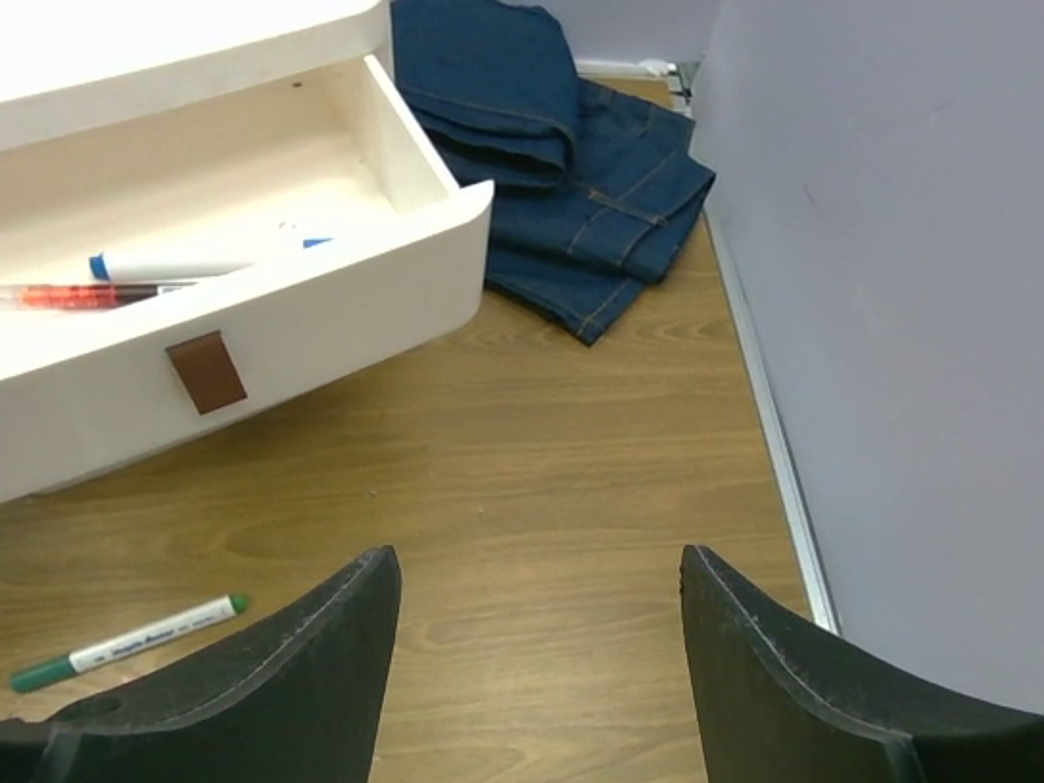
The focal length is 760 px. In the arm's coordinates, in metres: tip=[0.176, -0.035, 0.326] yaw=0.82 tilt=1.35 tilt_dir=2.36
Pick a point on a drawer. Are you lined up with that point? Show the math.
Drawer: pixel (317, 152)
Where the gripper would land, going straight down: (481, 754)
Gap right in the picture ~ -0.105 m
Gap up in the picture ~ 0.275 m
Picture right, in the arm's axes = (cos(yaw), sin(yaw)) = (cos(0.82), sin(0.82)) = (0.682, 0.731)
Picture up, in the arm's axes = (-sin(yaw), cos(yaw)) = (-0.731, 0.682)
Move = gap right * picture right + gap up * picture up = -0.105 * (0.682, 0.731) + 0.275 * (-0.731, 0.682) = (-0.273, 0.111) m
New position = tip + move = (0.176, -0.035) + (-0.273, 0.111) = (-0.097, 0.076) m
Distance to move = sqrt((-0.273)**2 + 0.111**2) = 0.295 m
Lined up (within 0.02 m)? 0.295 >= 0.02, so no
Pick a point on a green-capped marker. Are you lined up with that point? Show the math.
Green-capped marker: pixel (66, 666)
Where the gripper would land, going straight down: (481, 754)
Gap right in the picture ~ -0.229 m
Gap up in the picture ~ 0.040 m
Picture right, in the arm's axes = (cos(yaw), sin(yaw)) = (cos(0.82), sin(0.82)) = (0.682, 0.731)
Picture up, in the arm's axes = (-sin(yaw), cos(yaw)) = (-0.731, 0.682)
Move = gap right * picture right + gap up * picture up = -0.229 * (0.682, 0.731) + 0.040 * (-0.731, 0.682) = (-0.185, -0.140) m
New position = tip + move = (0.176, -0.035) + (-0.185, -0.140) = (-0.009, -0.175) m
Distance to move = sqrt((-0.185)**2 + (-0.140)**2) = 0.232 m
Lined up (within 0.02 m)? 0.232 >= 0.02, so no
